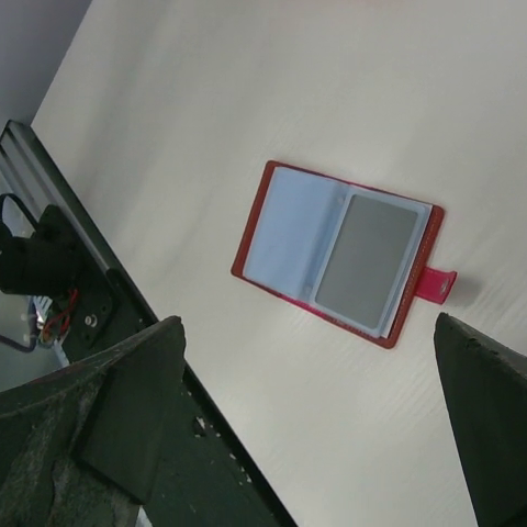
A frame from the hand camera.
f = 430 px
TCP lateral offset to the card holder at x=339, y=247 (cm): right 2
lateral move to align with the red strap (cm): right 8
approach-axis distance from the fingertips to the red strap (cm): 9
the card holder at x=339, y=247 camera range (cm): 32
